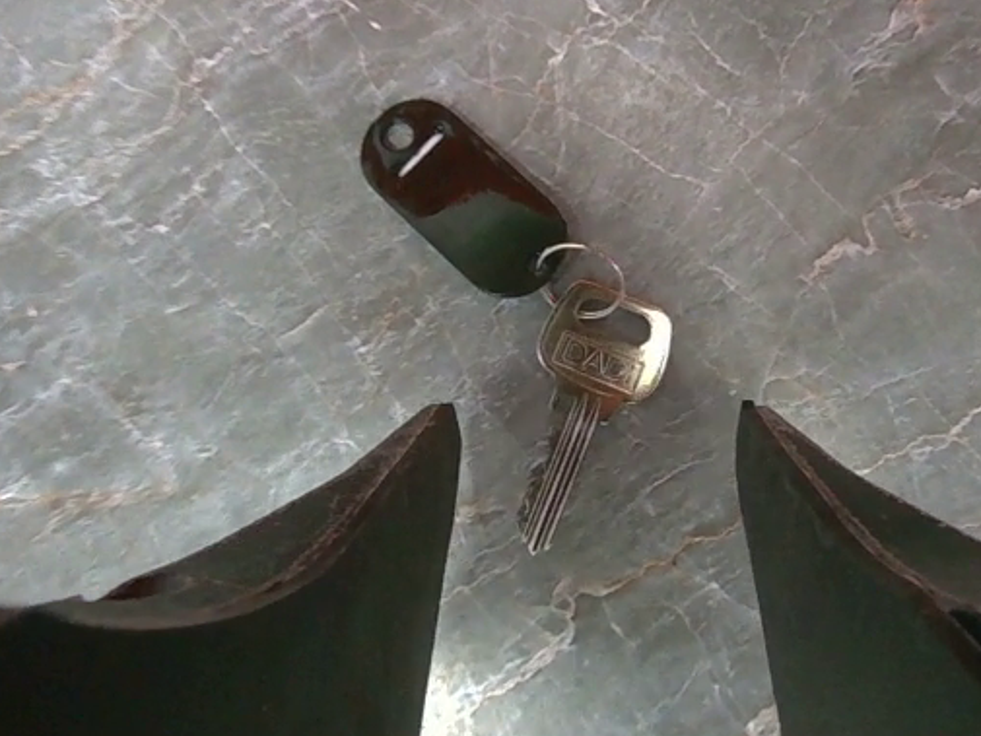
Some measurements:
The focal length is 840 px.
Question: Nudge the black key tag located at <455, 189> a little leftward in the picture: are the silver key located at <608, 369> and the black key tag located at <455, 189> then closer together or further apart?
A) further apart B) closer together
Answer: A)

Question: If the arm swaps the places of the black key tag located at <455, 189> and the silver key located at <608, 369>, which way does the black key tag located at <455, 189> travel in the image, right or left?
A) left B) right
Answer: B)

